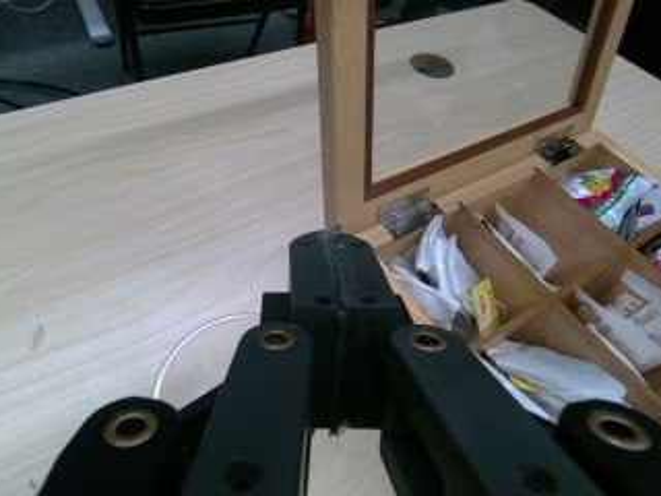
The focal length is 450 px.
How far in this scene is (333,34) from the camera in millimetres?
182

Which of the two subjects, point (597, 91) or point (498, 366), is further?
point (597, 91)

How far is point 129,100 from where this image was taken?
0.391 m

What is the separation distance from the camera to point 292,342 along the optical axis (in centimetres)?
7.3

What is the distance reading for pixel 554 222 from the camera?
0.300 m

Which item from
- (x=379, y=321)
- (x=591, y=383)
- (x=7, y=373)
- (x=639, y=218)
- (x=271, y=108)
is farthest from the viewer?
(x=271, y=108)

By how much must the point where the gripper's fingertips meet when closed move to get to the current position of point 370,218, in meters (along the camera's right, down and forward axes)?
(0.022, -0.024, 0.132)

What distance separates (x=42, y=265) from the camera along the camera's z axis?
0.918 feet

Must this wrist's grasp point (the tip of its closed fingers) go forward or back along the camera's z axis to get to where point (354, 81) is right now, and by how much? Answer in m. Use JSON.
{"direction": "forward", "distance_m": 0.084}

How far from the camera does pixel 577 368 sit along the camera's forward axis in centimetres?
22.3

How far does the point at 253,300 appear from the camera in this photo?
292 millimetres

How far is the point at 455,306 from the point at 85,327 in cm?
21.4

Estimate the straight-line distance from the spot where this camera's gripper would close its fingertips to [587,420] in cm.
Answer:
6.4

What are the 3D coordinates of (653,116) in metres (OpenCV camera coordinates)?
(0.339, -0.139, 0.504)

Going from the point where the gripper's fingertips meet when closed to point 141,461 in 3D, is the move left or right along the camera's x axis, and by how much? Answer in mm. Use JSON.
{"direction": "left", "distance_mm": 21}

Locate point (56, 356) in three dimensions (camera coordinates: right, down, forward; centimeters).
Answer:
(-16.0, 6.3, 24.7)

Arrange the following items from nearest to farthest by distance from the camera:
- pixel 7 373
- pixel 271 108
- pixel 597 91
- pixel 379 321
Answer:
pixel 379 321
pixel 7 373
pixel 597 91
pixel 271 108

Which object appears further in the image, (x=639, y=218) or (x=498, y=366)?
(x=639, y=218)

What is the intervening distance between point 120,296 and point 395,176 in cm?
18.6

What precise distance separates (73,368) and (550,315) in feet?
0.867

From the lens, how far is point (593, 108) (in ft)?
1.085

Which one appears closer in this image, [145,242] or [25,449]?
[25,449]

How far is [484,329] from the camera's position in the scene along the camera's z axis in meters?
0.240

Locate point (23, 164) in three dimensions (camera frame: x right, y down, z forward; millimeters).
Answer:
(-239, -65, 327)

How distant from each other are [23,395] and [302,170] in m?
0.250

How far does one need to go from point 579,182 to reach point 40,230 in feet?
1.235

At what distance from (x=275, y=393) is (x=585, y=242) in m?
0.280
